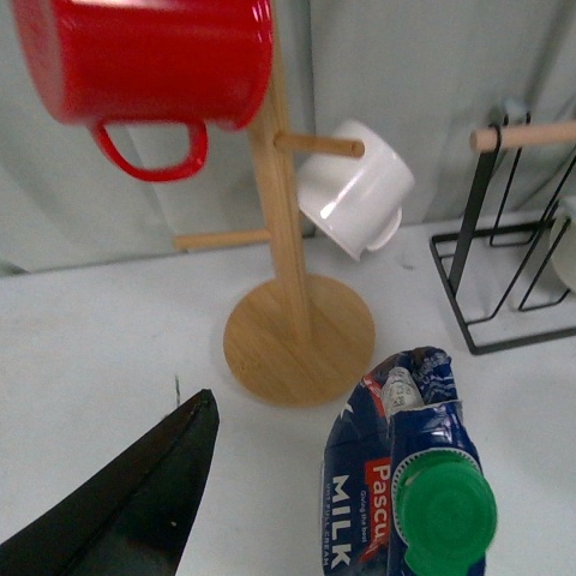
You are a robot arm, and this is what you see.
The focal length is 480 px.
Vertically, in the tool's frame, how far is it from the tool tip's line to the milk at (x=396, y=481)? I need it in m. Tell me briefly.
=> Should be 0.056 metres down.
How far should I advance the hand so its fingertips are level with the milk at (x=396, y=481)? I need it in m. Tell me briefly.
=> 0.023 metres from the fingertips.
